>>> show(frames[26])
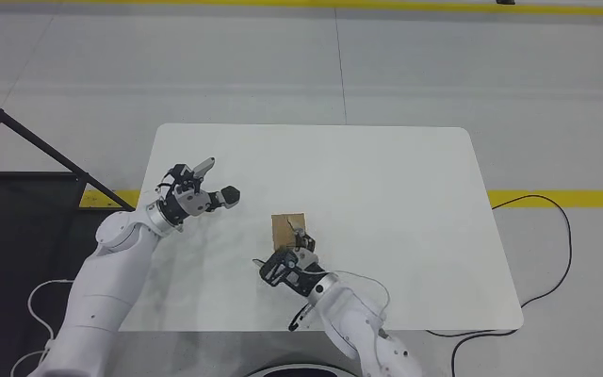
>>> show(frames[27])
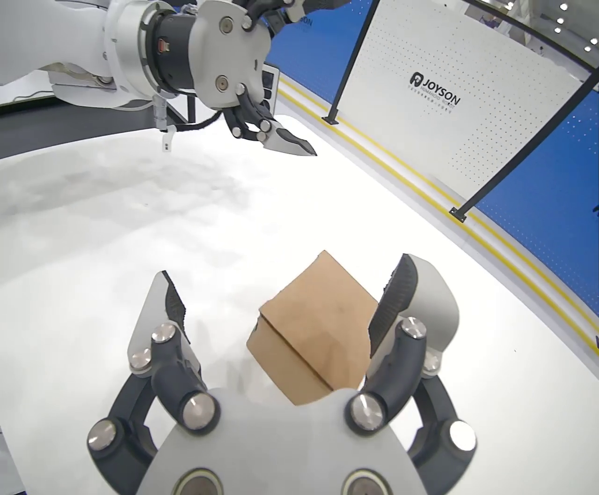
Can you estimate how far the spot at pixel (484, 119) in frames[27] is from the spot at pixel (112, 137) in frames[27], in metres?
Measured in 3D, the distance from the spot at pixel (112, 137) in frames[27] to the spot at pixel (484, 119) in frames[27] is 2.059 metres.

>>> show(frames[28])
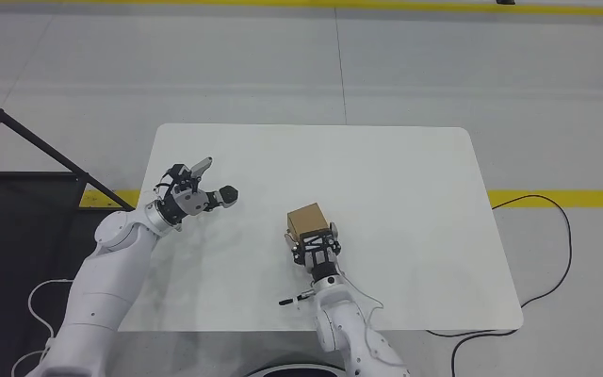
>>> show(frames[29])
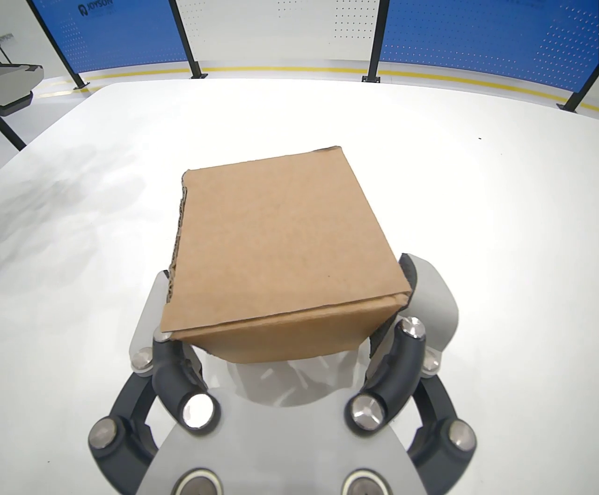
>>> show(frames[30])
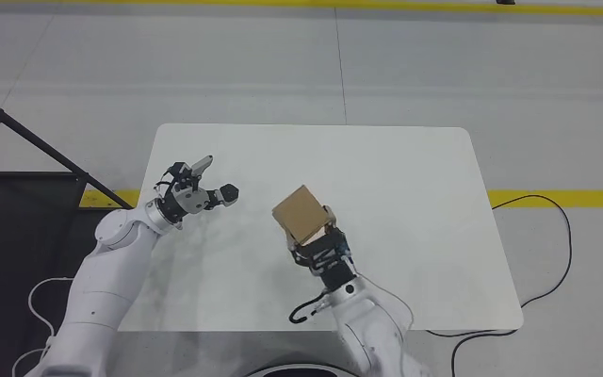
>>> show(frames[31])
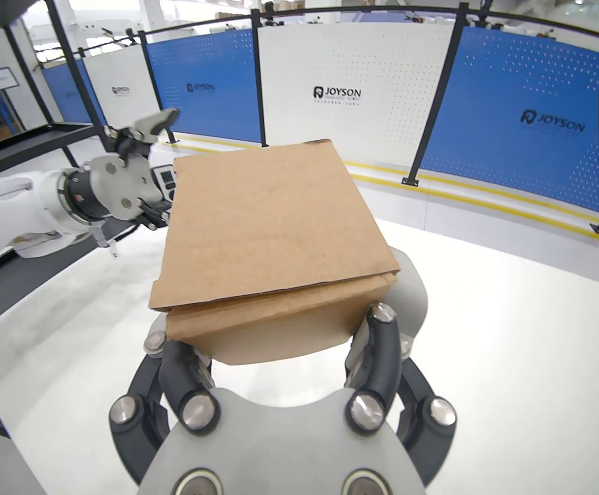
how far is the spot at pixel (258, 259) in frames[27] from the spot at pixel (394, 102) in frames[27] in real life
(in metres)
The segment joining the spot at pixel (394, 102) in frames[27] and the spot at pixel (258, 259) in frames[27] has a length of 2.107 metres.

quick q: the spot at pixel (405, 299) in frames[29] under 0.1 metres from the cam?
Yes.

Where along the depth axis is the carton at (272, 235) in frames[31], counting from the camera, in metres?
The carton at (272, 235) in frames[31] appears at a camera distance of 0.092 metres.

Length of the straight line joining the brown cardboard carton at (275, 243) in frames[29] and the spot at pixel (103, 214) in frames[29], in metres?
The direct distance between the brown cardboard carton at (275, 243) in frames[29] and the spot at pixel (103, 214) in frames[29] works out to 0.246 metres.

